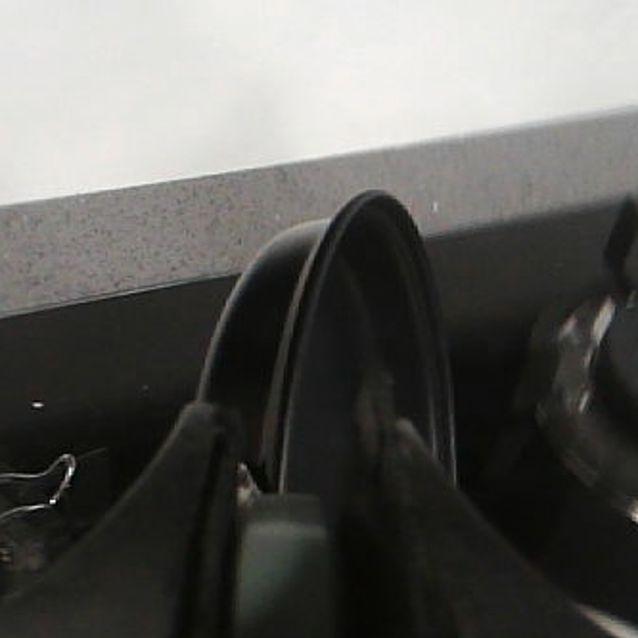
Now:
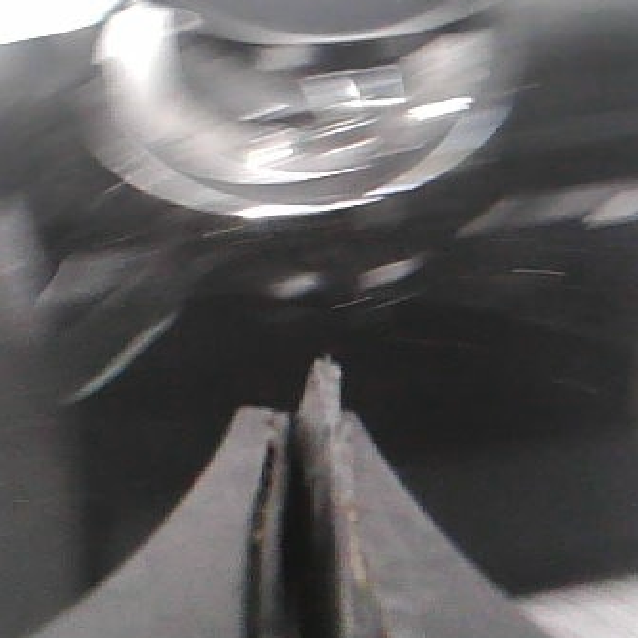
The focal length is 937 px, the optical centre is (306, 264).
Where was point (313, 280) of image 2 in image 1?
out of view
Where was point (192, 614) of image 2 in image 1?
on the gripper
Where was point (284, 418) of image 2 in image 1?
on the gripper
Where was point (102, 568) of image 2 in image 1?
out of view
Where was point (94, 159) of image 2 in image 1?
out of view
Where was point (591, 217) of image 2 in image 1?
out of view
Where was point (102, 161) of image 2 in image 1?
out of view
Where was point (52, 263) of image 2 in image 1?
out of view
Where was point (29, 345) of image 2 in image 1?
out of view
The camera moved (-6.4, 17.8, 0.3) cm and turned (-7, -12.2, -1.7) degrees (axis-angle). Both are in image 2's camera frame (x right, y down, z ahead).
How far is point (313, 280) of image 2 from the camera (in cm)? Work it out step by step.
Same point in image 1: out of view, so can't triangulate
Depth ≈ 35.4 cm
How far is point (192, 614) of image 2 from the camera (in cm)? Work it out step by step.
Same point in image 1: it moves with the camera, so can't triangulate
Depth ≈ 6.8 cm
